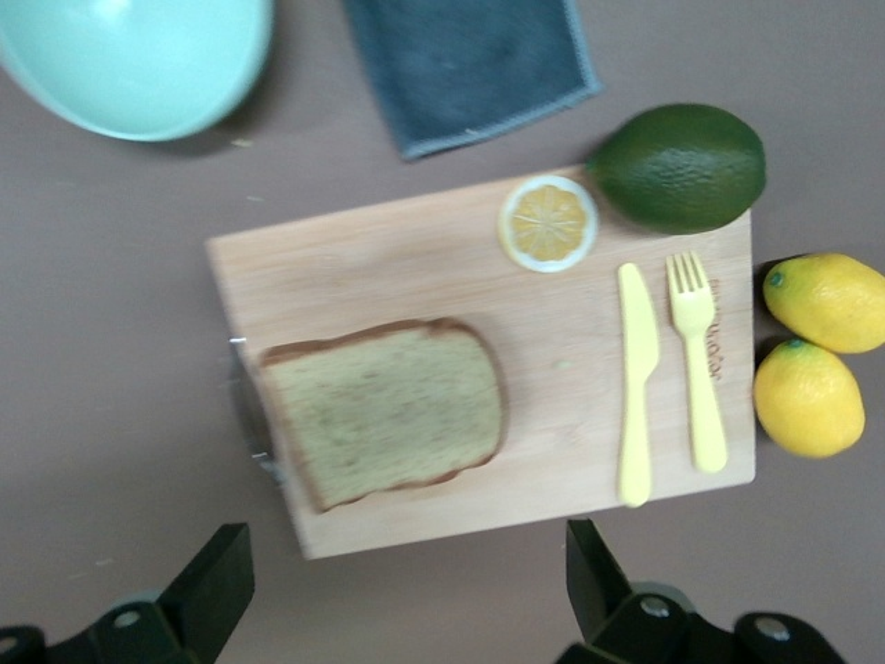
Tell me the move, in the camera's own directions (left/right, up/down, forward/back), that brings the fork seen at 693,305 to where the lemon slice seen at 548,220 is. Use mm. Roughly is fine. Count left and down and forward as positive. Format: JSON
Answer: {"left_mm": 93, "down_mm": -50, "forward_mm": -11}
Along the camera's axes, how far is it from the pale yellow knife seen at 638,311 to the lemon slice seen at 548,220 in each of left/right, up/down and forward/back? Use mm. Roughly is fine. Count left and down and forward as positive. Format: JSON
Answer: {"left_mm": 61, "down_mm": -54, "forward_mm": -19}
